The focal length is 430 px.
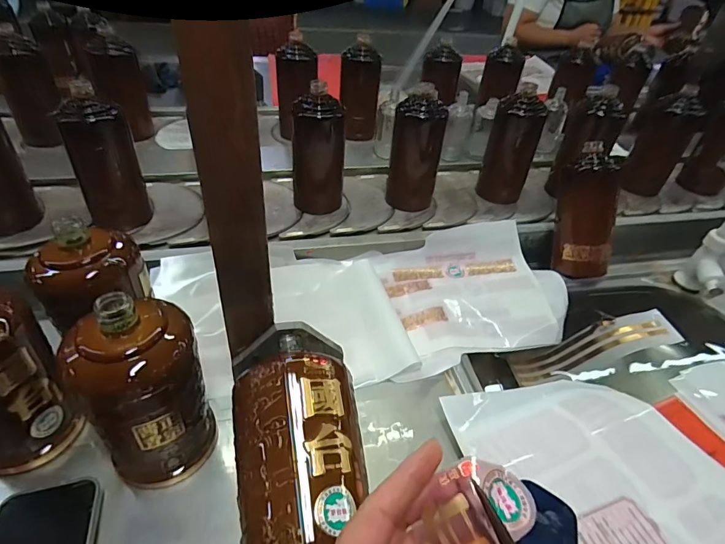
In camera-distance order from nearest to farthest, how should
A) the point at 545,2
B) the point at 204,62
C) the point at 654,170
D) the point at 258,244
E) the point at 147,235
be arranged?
the point at 204,62 < the point at 258,244 < the point at 147,235 < the point at 654,170 < the point at 545,2

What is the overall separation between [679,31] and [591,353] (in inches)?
55.67

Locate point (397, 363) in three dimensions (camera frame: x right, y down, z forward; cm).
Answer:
(4.0, 10.6, 49.7)

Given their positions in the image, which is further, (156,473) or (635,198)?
(635,198)

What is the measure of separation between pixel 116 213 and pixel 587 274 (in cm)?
68.4

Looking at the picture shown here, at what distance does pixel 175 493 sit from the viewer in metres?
0.378

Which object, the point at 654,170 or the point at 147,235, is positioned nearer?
the point at 147,235

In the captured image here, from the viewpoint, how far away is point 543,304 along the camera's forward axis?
60.4cm

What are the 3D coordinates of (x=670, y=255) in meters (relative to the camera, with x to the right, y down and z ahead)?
(0.543, -0.029, 0.756)

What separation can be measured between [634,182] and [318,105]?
0.614 meters

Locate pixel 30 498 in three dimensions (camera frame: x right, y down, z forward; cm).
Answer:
(-27.5, 18.8, 35.5)

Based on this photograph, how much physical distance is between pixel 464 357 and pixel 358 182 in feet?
1.291

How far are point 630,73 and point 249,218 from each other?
39.61 inches

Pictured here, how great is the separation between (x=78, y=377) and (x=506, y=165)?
2.193 feet

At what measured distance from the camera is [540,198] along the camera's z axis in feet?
2.539

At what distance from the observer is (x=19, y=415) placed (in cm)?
35.6

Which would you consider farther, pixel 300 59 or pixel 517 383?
pixel 300 59

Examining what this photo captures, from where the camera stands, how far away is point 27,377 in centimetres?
35.0

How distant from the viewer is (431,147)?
66.6cm

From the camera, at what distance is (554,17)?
151.4cm

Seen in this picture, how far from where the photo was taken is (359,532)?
0.648 ft

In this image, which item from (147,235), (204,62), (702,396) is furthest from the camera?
(147,235)

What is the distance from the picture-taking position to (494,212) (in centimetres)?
72.2
